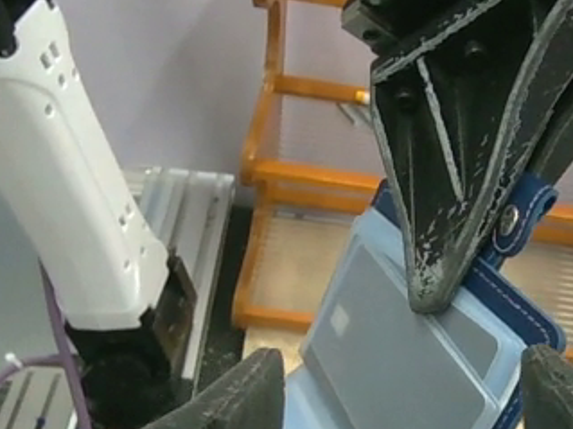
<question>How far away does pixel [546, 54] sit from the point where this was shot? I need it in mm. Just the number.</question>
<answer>186</answer>
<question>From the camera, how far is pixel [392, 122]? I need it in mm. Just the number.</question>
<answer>233</answer>
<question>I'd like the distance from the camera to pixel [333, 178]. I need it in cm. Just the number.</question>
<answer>57.5</answer>
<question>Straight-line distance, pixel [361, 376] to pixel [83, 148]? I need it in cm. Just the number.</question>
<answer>23.4</answer>
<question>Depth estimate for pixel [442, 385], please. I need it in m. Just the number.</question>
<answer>0.196</answer>
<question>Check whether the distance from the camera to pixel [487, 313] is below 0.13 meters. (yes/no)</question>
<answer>No</answer>
